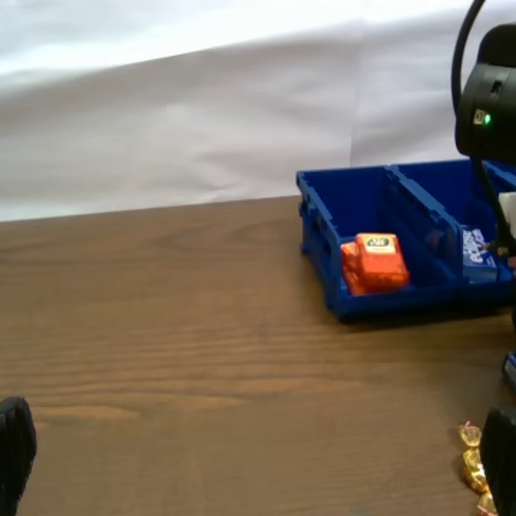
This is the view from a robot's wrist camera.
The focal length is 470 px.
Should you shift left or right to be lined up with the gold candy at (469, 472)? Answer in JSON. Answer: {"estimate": "right"}
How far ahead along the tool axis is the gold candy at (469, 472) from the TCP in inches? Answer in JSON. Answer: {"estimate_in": 4.7}
